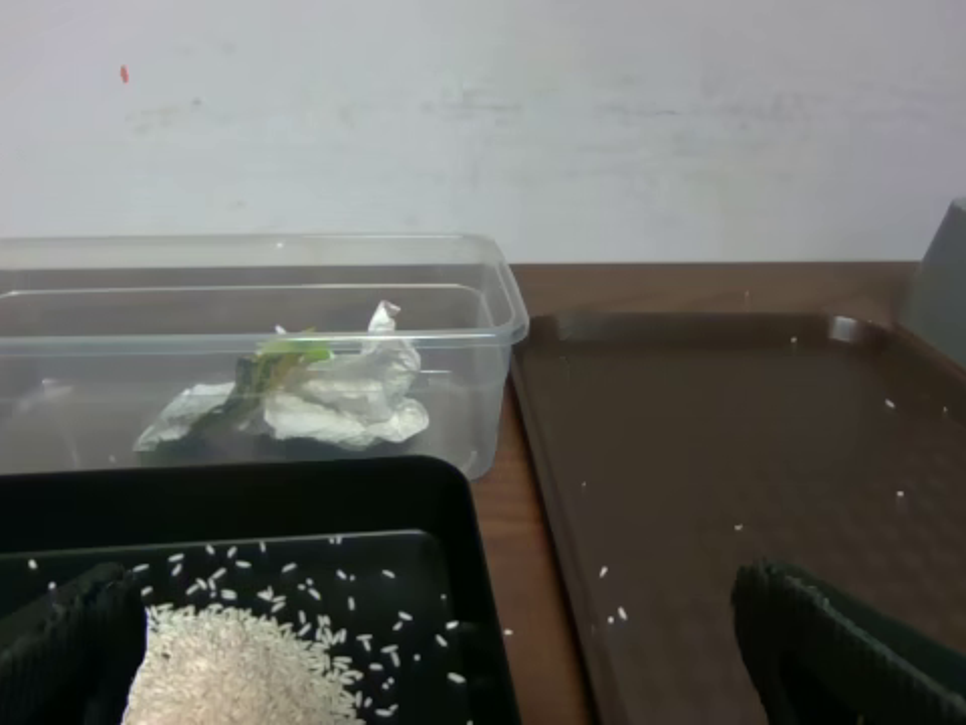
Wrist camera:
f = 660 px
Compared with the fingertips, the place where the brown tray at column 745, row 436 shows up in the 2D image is higher.
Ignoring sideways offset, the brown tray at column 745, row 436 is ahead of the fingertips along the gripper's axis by 10.6 in.
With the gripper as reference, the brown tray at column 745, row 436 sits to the right.
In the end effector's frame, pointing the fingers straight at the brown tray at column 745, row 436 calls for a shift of 7.5 in to the right and 5.6 in down.
